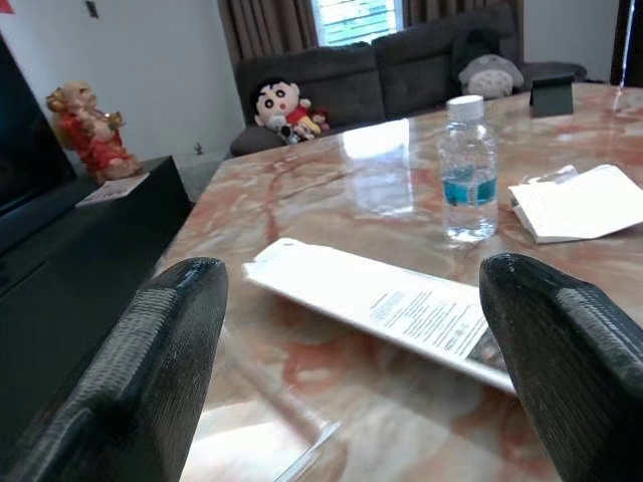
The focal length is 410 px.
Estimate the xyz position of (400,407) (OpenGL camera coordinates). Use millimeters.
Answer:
(46, -103, -245)

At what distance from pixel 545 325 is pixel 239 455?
0.218 m

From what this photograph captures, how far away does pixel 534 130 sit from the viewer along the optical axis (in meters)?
0.665

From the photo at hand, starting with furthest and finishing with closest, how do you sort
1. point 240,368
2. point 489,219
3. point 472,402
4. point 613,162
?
1. point 613,162
2. point 489,219
3. point 240,368
4. point 472,402

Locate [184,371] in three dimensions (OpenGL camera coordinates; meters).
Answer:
(-0.025, -0.024, -0.072)

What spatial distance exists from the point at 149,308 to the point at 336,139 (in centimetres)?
85.3

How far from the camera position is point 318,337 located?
31.7 centimetres

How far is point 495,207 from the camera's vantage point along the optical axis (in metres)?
0.383

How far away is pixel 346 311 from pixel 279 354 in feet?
0.205

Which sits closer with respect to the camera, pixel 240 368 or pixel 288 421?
pixel 288 421

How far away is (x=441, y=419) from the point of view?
0.231m

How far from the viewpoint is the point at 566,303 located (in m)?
0.069

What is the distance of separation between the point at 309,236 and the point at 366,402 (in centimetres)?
25.4

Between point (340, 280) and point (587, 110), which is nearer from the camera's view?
point (340, 280)

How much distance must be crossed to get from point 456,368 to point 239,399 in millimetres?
145

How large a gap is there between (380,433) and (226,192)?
556 millimetres

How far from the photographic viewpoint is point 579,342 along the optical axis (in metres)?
0.063

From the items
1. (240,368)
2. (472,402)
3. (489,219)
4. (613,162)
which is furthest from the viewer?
(613,162)

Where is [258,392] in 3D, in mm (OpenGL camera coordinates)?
(-45, -107, -279)

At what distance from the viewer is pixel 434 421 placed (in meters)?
0.231

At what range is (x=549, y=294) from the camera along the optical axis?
7.2 centimetres

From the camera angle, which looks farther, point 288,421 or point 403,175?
point 403,175

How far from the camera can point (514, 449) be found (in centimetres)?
20.7
